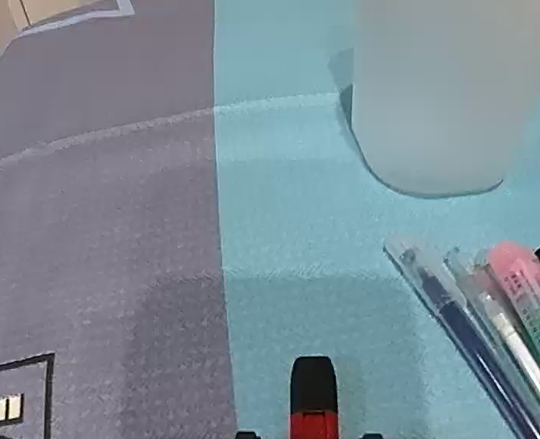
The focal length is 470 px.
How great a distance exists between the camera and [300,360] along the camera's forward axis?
13.4 centimetres

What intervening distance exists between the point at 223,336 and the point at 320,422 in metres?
0.044

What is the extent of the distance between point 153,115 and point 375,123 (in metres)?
0.109

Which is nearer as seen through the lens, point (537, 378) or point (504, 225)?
point (537, 378)

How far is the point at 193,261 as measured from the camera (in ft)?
0.540

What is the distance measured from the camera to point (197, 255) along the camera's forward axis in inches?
6.54

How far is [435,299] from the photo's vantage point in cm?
14.7

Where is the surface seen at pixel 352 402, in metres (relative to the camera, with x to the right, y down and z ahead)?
(0.024, 0.053, 0.127)

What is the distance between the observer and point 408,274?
0.155 m

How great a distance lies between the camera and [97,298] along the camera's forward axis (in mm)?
158

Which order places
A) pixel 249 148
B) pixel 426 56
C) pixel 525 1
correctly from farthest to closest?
1. pixel 249 148
2. pixel 426 56
3. pixel 525 1

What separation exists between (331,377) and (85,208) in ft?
0.401

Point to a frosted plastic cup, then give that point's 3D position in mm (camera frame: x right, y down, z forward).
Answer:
(455, 66), at (55, -50, 132)

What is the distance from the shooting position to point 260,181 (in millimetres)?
188

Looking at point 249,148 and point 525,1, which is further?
point 249,148

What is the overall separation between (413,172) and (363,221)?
0.027 m

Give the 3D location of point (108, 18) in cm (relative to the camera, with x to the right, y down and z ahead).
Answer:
(-12.0, -15.5, 31.6)

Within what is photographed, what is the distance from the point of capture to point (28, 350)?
5.76 inches
